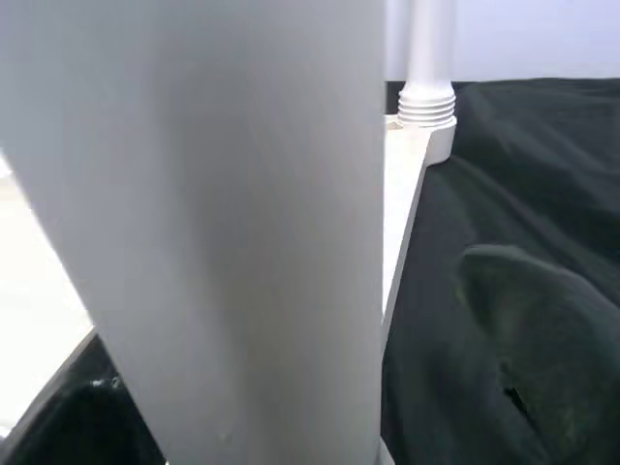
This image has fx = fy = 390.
Of point (517, 137) and the leg at pixel (223, 222), which one is farther from the camera?
point (517, 137)
At what distance from the camera does point (475, 298) appear?
0.104 m
which one is more distant point (38, 15) or point (543, 236)
point (543, 236)
What's the z-distance of point (502, 228) from the camera?
0.235 m
Give an estimate of the distance between point (543, 236) and the leg at pixel (223, 222).
0.237 m
What distance separates point (511, 309) from the camera?
0.078 m
